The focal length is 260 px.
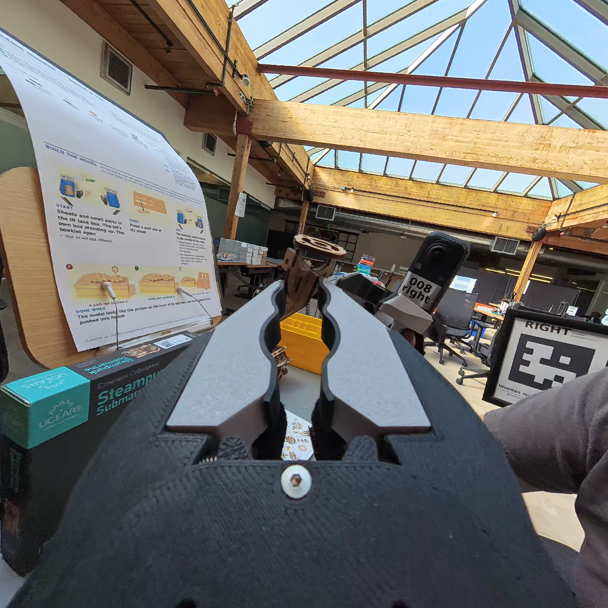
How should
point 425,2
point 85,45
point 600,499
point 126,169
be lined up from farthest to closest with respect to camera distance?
point 425,2 → point 85,45 → point 126,169 → point 600,499

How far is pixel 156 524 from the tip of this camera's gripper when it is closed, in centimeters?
12.3

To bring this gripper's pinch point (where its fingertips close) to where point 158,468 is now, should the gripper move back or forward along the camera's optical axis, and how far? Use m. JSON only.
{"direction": "back", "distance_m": 0.097}

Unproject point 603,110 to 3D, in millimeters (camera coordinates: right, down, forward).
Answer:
(5184, -3338, 4412)

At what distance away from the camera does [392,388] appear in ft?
0.240

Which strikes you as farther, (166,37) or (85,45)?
(166,37)

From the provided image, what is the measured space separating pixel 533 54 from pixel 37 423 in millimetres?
7721

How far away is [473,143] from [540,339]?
4347 millimetres

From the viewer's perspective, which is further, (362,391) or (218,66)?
(218,66)

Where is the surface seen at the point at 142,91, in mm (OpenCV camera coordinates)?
(-2490, -3282, 3937)

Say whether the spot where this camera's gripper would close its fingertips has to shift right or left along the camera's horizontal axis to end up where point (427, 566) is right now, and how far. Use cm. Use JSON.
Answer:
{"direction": "right", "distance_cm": 2.0}

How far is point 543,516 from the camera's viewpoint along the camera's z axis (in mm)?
1379

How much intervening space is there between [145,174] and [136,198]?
55mm

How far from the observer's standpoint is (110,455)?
5.8 cm

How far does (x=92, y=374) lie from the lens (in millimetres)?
230

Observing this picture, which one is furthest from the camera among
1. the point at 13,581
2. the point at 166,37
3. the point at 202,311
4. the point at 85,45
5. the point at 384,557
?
the point at 166,37

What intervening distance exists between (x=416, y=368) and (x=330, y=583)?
0.055 meters

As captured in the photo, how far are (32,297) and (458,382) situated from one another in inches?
134.34

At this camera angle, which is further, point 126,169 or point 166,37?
point 166,37

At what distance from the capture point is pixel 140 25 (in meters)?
3.328

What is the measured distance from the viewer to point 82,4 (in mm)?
2985

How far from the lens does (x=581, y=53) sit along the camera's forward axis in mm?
4224

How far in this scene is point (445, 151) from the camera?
12.759 ft

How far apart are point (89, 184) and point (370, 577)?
453 millimetres

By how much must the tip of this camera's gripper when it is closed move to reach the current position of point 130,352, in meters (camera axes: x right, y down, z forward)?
(-0.189, 0.067, 0.126)

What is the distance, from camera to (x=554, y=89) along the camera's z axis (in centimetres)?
341.8

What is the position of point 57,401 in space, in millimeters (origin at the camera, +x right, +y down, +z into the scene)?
(-194, 77, 201)
